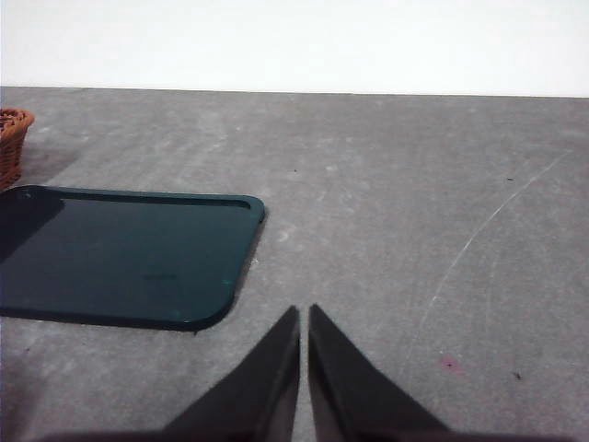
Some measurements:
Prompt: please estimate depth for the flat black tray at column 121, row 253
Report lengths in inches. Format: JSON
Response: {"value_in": 13.2}

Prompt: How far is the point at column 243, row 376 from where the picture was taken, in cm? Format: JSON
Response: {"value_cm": 8.3}

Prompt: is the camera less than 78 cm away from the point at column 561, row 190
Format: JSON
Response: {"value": true}

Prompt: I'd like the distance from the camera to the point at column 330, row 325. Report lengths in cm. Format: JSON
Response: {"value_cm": 10.7}

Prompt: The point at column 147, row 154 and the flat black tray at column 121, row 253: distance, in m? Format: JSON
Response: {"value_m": 0.206}

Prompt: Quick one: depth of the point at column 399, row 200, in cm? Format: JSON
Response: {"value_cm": 40.6}

